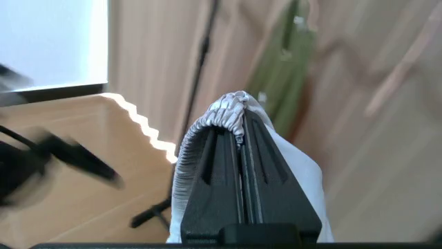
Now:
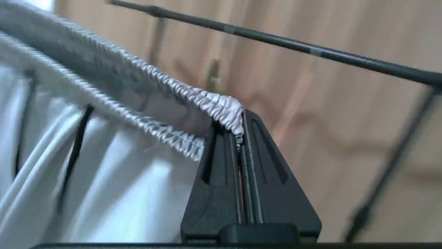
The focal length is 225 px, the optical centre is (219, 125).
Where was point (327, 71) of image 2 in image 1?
out of view
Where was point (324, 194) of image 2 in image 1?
[421, 173]
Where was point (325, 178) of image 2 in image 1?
[427, 155]
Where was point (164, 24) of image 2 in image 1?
out of view
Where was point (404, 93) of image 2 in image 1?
out of view
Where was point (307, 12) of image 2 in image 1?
out of view
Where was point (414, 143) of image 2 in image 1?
out of view
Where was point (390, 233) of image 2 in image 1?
out of view
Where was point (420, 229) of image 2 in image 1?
out of view
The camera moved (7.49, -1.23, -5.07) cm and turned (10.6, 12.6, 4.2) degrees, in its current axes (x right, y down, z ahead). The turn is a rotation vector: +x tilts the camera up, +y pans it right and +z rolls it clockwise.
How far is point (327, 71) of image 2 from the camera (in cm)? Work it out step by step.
In image 1: out of view, so can't triangulate
Depth ≈ 65.4 cm
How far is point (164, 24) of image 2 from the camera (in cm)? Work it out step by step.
In image 1: out of view, so can't triangulate
Depth ≈ 88.1 cm
